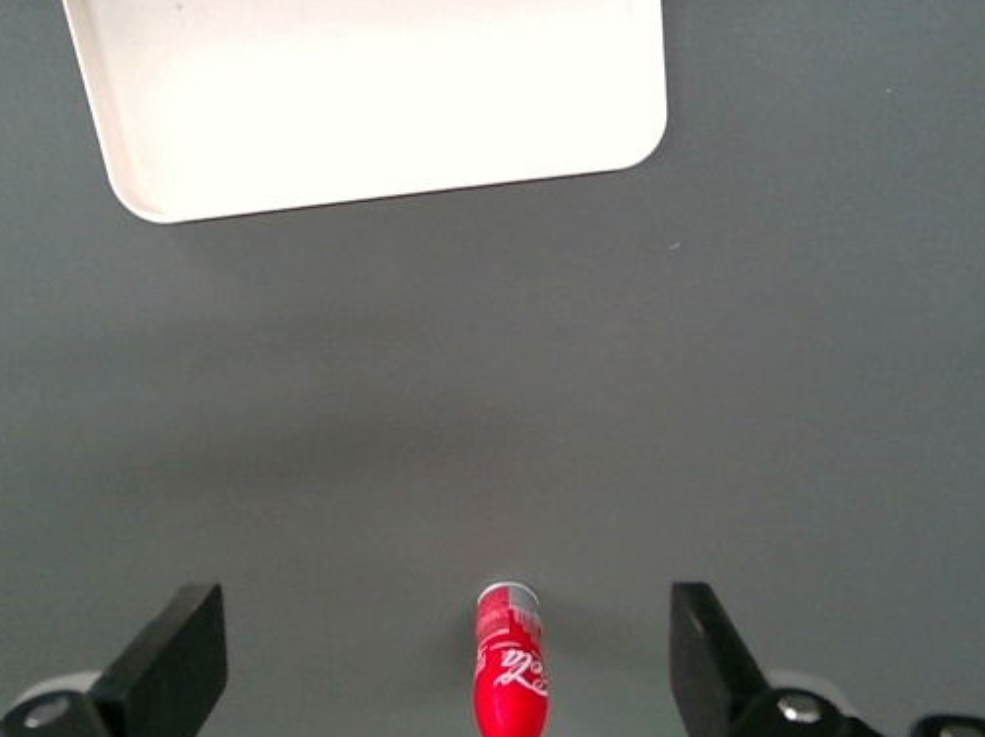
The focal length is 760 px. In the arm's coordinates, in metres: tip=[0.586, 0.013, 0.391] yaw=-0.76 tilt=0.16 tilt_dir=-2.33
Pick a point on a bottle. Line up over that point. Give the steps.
Bottle: pixel (510, 688)
Where the gripper would land: (473, 251)
Error right in the image: about 0.019 m
Error up in the image: about -0.281 m
Image right, in the arm's axes = (cos(yaw), sin(yaw)) = (cos(-0.76), sin(-0.76)) = (0.725, -0.689)
Image up, in the arm's axes = (-sin(yaw), cos(yaw)) = (0.689, 0.725)
Move = error right * image right + error up * image up = 0.019 * (0.725, -0.689) + (-0.281) * (0.689, 0.725) = (-0.180, -0.217) m
Goal = tip + move = (0.586, 0.013) + (-0.180, -0.217) = (0.406, -0.204) m
Distance to move = sqrt((-0.180)^2 + (-0.217)^2) = 0.282 m
Lined up before moving (within 0.02 m)? 0.282 >= 0.02, so no
